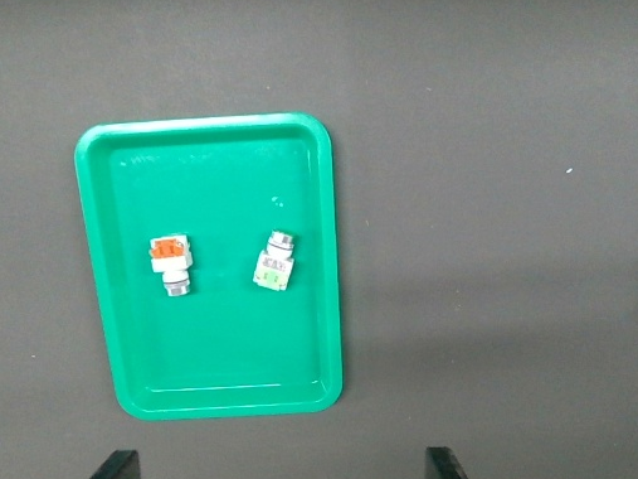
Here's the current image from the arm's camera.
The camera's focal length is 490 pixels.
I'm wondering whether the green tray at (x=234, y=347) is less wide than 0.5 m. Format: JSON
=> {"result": true}
